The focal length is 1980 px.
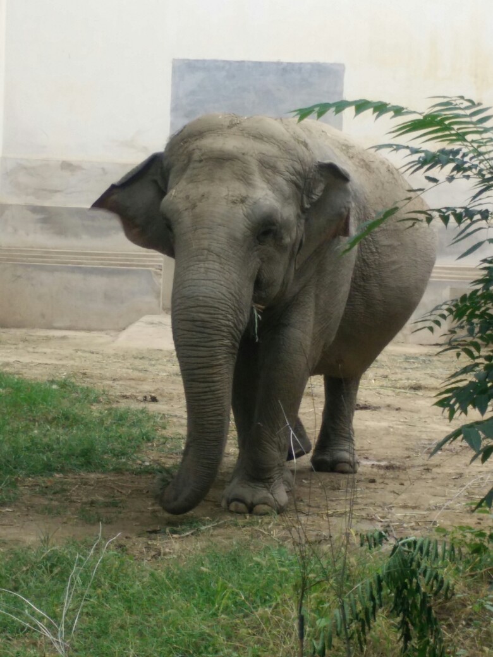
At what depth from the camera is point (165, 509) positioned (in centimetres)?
944

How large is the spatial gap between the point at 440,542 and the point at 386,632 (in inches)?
93.4

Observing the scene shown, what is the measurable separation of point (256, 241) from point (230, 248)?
1.30 ft

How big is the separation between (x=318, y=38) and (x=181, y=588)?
22063mm

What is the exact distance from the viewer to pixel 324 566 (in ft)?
23.8

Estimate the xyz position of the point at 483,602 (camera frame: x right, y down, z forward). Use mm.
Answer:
(774, 896, 6492)

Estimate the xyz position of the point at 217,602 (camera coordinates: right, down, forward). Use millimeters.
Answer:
(-98, 929, 6730)

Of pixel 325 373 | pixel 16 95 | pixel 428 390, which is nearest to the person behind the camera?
pixel 325 373

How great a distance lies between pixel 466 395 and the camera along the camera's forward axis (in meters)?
5.54

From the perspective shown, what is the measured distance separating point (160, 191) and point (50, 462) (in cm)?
187

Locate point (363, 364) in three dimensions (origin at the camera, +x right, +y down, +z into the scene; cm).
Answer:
(75, 23, 1278)

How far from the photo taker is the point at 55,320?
2819cm

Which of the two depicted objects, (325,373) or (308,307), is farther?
(325,373)

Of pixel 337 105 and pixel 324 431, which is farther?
pixel 324 431

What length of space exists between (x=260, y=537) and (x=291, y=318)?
1.70 m

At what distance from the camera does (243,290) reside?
29.5 ft

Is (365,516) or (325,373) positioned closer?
(365,516)

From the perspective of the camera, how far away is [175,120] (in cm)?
2869

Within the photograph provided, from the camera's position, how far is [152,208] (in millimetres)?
10453

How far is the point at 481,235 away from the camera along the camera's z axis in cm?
2861

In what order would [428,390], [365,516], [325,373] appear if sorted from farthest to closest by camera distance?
1. [428,390]
2. [325,373]
3. [365,516]

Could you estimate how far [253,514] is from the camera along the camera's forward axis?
994 centimetres

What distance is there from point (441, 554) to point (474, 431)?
200 cm
